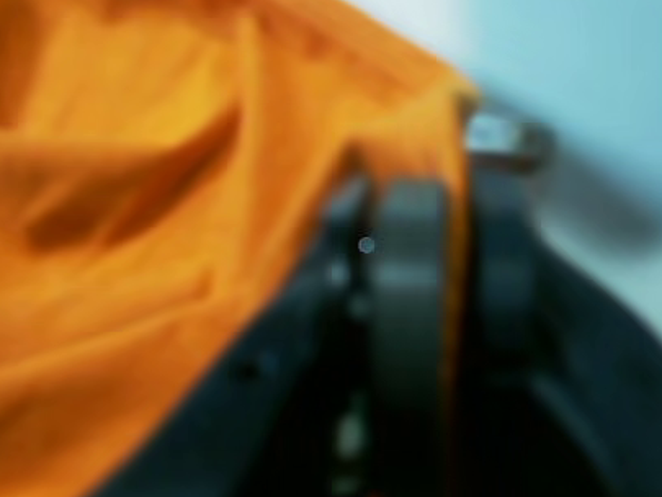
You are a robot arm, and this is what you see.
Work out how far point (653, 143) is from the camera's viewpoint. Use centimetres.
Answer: About 17.9 centimetres
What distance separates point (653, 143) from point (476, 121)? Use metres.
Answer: About 0.037 metres
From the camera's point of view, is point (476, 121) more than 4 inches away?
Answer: Yep
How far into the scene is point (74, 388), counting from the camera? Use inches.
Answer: About 7.1 inches
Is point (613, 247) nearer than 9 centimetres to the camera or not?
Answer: Nope
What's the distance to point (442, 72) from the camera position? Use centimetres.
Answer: About 19.1 centimetres
